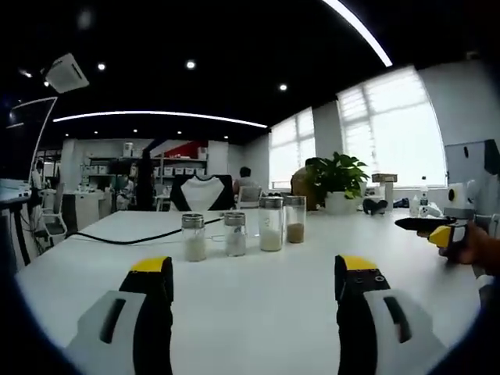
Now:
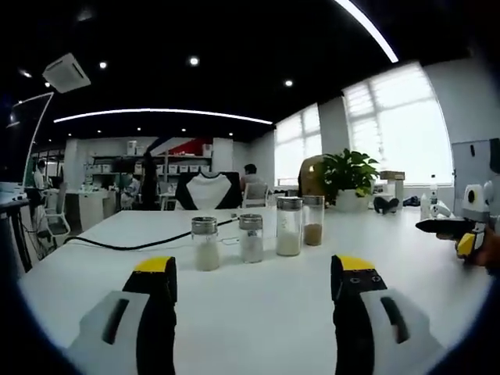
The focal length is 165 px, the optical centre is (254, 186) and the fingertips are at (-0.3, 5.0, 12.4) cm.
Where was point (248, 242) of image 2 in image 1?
[233, 238]
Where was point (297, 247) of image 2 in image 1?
[278, 243]
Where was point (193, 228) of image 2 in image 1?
[183, 223]
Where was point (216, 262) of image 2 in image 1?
[202, 254]
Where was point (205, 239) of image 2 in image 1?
[194, 234]
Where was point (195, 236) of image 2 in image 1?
[185, 230]
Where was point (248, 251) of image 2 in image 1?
[233, 245]
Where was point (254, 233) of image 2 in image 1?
[239, 230]
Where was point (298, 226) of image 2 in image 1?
[281, 224]
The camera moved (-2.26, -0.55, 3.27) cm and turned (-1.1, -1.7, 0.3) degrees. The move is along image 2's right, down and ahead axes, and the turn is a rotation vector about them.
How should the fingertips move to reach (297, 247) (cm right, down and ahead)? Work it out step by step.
Same point in image 1: (278, 243)
Lens distortion: too large to triangulate
Depth ≈ 31.5 cm
Right of the camera ≈ 8.7 cm
Down from the camera ≈ 12.6 cm
From the fingertips = (right, down, depth) − fingertips = (8.7, 12.6, 31.5) − (-0.3, 5.0, 12.4) = (9.0, 7.6, 19.1) cm
Between the fingers? no
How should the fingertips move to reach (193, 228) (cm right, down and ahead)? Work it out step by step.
Same point in image 1: (183, 223)
Lens distortion: small
Without the rotation = (183, 223) rotated by (1.1, 1.7, -0.3) degrees = (189, 220)
Disparity in y = 220 − 228 = -8 px, too small to triangulate
Depth ≈ 24.8 cm
Right of the camera ≈ -10.0 cm
Down from the camera ≈ 6.9 cm
From the fingertips = (right, down, depth) − fingertips = (-10.0, 6.9, 24.8) − (-0.3, 5.0, 12.4) = (-9.7, 1.9, 12.4) cm
Between the fingers? no
